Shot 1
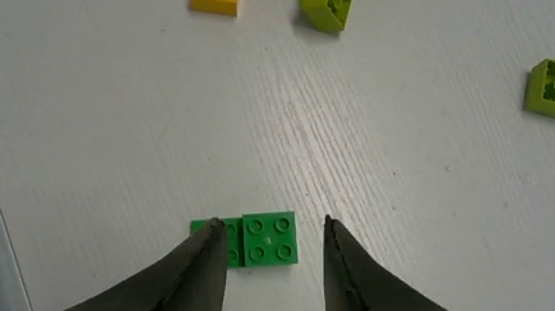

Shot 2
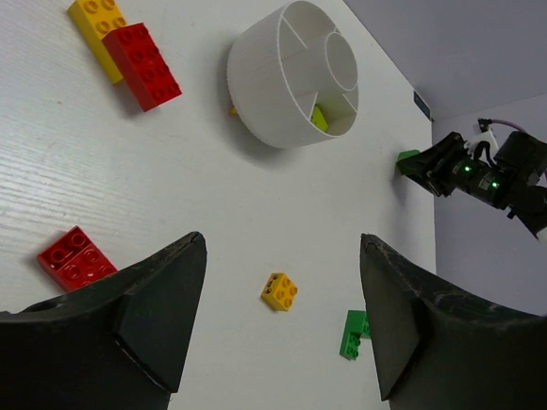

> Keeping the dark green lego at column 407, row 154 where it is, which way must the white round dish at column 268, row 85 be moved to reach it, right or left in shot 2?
Right
